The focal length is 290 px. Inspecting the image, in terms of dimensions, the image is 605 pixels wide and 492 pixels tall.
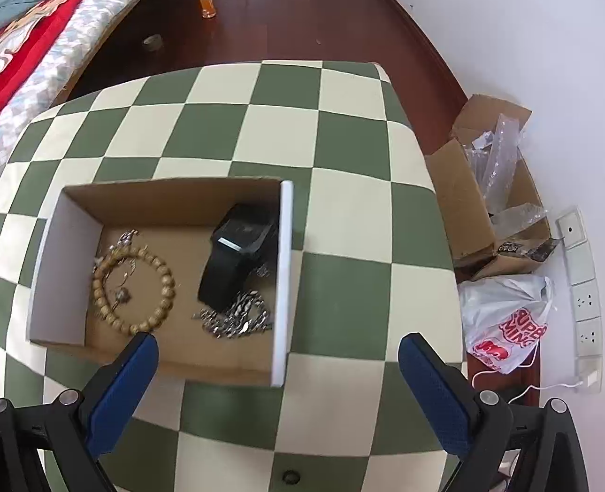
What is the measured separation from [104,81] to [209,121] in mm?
1120

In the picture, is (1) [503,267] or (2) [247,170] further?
(1) [503,267]

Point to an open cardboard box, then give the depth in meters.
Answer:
(68, 261), 0.171 meters

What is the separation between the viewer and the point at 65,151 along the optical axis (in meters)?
0.249

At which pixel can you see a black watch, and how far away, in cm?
(232, 256), 16.9 cm

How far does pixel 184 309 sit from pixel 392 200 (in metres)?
0.198

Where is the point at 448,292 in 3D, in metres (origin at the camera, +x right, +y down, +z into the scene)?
(0.127, 0.038, 0.225)

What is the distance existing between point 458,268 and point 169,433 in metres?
0.714

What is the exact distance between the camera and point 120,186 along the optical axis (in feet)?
0.541

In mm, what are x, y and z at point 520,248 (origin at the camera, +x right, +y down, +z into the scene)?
(496, 2, 518)

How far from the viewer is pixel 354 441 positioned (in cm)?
18.0

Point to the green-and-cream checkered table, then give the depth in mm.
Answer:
(345, 289), 220 mm

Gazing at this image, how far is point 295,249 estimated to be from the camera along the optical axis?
0.228 m

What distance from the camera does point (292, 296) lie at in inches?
8.46

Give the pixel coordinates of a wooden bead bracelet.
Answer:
(160, 303)

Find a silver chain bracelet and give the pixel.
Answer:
[237,316]

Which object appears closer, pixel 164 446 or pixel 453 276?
pixel 164 446

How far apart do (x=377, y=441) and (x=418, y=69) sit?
1296 millimetres

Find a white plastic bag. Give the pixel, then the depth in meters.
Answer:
(509, 323), 0.483 meters

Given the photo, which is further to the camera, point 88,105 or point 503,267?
point 503,267

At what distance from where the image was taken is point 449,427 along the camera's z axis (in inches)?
2.55

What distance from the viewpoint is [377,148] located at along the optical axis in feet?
0.880

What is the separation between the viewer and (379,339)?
0.684 feet
